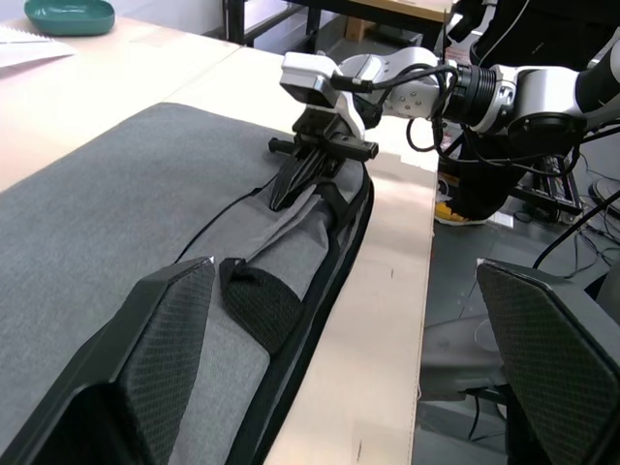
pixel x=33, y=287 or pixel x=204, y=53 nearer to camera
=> Should be pixel x=33, y=287.
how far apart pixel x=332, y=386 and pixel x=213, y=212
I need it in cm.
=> 15.7 centimeters
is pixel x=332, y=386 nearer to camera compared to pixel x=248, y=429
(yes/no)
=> No
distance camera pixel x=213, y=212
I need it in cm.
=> Approximately 30.2 centimeters.
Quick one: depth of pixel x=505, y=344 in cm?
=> Around 8.9 centimeters.
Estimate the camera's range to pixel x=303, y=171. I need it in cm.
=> About 33.7 centimeters.
